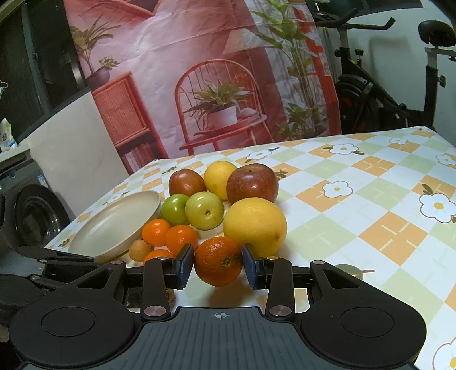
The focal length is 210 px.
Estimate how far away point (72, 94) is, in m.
1.079
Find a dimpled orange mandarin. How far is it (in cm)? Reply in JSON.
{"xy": [218, 261], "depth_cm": 13.6}
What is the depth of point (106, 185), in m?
1.241
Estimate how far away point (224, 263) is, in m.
0.137
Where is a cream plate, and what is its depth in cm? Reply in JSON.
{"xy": [113, 227], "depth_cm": 36.4}
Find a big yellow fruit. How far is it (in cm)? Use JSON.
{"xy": [254, 226], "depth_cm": 17.2}
